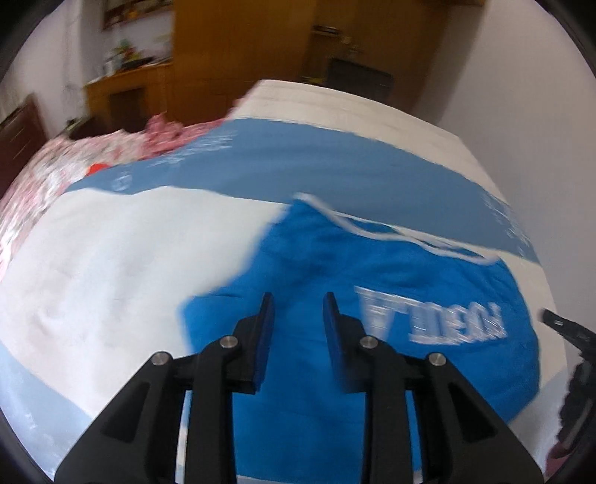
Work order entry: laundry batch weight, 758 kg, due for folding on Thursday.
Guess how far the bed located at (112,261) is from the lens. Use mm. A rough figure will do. Close to 225 mm.
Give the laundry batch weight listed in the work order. 758 kg
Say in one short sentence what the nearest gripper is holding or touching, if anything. Its jaws are open with nothing visibly held between them, though it's unclear whether they touch the cloth beneath.
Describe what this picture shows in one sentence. A black two-jawed gripper is over a blue garment with white lettering, which lies on a bed with a blue and white striped sheet in a room with wooden furniture.
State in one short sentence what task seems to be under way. The gripper seems to be handling a piece of clothing laid on a bed, perhaps to fold it.
